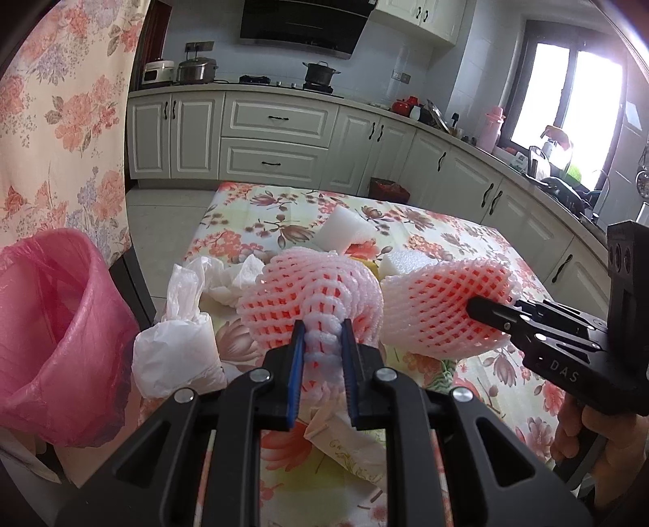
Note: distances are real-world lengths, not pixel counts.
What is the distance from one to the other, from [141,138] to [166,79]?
495mm

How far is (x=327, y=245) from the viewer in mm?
368

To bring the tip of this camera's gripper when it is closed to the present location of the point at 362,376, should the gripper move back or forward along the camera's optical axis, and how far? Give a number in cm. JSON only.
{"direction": "back", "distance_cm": 5.1}

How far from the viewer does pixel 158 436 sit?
0.05 metres

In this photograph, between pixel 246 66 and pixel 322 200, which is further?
pixel 246 66

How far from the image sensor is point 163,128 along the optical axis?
1.25 metres

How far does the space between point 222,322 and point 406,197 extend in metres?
1.63

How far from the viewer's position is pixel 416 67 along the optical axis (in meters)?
1.58

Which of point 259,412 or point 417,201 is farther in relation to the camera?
point 417,201

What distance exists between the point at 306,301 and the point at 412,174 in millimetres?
1738

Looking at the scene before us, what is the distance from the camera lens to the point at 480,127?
4.820 feet

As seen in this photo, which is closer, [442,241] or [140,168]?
[442,241]

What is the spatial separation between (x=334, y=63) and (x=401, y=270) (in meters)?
2.07

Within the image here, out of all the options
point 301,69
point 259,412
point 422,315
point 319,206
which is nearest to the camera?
point 259,412

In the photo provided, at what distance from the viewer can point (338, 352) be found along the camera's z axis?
4.57 inches

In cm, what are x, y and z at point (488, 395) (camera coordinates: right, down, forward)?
(20.5, 15.9, 23.0)

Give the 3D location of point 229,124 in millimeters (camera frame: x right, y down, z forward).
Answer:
(-602, -922, 1347)

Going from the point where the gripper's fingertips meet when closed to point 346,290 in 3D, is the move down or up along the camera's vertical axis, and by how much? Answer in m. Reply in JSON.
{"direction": "up", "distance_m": 0.022}

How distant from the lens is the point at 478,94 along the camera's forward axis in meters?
1.39

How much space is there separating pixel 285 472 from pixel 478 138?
217.7cm

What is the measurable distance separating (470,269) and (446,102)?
1.98 m

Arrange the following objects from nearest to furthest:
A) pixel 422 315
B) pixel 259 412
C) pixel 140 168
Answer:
pixel 259 412
pixel 422 315
pixel 140 168

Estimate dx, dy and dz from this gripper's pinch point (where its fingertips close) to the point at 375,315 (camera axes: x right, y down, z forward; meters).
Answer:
(0.031, -0.006, 0.014)

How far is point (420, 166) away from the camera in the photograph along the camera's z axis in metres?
1.49

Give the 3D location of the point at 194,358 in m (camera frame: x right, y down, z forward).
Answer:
(-0.095, 0.068, 0.159)

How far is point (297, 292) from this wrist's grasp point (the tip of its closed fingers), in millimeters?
26

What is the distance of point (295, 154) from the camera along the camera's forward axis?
1562mm
